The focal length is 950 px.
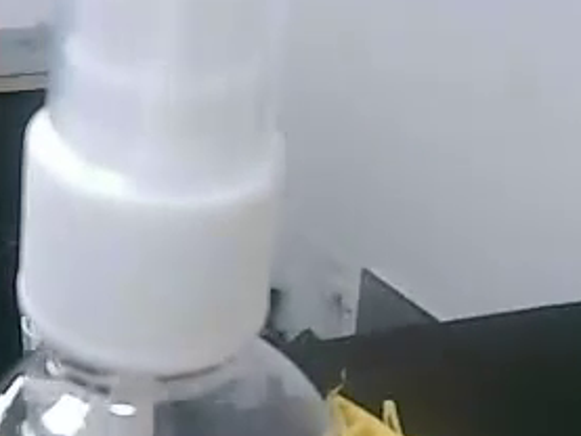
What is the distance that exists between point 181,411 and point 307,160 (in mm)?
1622

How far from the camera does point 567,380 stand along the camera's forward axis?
49.3 centimetres

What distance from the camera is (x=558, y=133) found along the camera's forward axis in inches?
46.02

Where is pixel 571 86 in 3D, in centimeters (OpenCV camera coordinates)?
(31.1, -14.6, 114.5)

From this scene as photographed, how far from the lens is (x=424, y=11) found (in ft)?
4.498

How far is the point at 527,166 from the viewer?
3.997 feet

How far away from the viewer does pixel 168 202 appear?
8.4 cm

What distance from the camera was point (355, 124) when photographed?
5.101 ft

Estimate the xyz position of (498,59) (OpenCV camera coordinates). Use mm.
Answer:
(253, -195, 1248)

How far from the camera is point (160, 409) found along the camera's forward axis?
0.091 m

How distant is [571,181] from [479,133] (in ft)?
0.566

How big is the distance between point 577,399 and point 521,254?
2.563 ft

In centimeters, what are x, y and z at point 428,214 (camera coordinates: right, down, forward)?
(19.4, -0.4, 140.9)

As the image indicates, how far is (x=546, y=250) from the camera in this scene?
120.3cm

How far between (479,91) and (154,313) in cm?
123.9

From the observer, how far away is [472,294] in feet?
4.371
